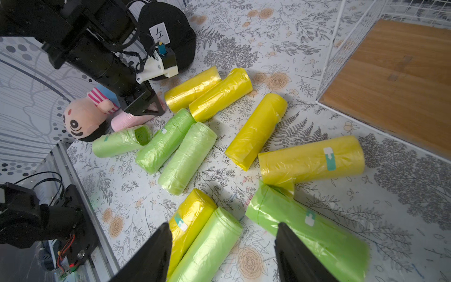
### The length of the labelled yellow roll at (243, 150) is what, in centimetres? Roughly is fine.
13 centimetres

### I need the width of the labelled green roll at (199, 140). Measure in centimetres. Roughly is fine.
5 centimetres

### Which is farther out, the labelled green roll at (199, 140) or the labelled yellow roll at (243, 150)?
the labelled green roll

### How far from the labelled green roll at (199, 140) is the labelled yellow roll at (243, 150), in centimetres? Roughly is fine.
9 centimetres

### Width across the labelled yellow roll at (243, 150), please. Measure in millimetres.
45 millimetres

